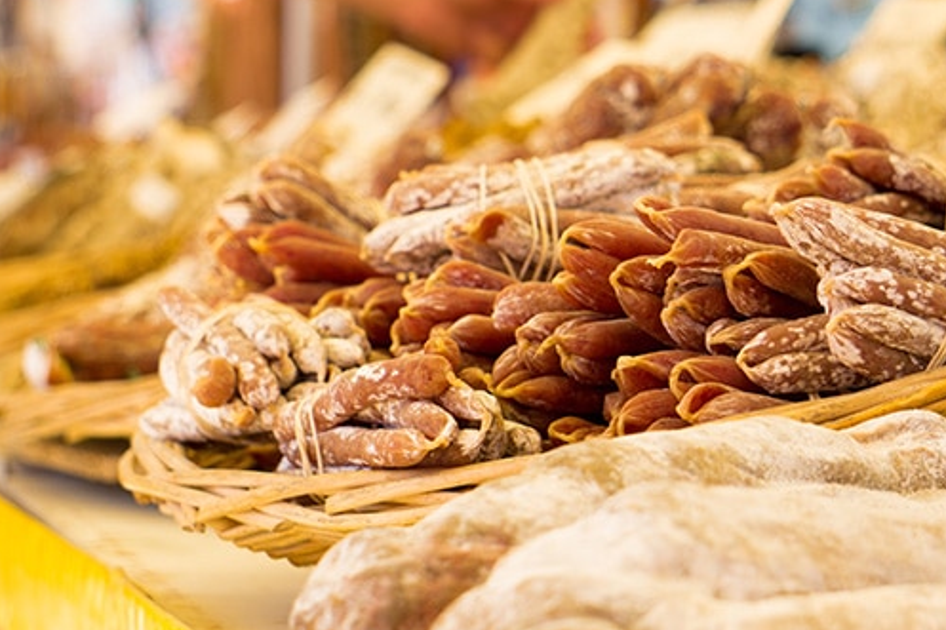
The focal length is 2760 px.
Check which of the handwritten sign at (678, 40) and the point at (316, 269) is farther from the camera.
Answer:
The handwritten sign at (678, 40).
Tell me the distance from the viewpoint to the point at (703, 507). In m, please.
Answer:
0.98 meters.
What's the camera depth reading for the white paper sign at (377, 111) in m?
Answer:
1.85 meters.
Which is more close to camera, the point at (781, 328) or the point at (412, 78)?
Answer:
The point at (781, 328).
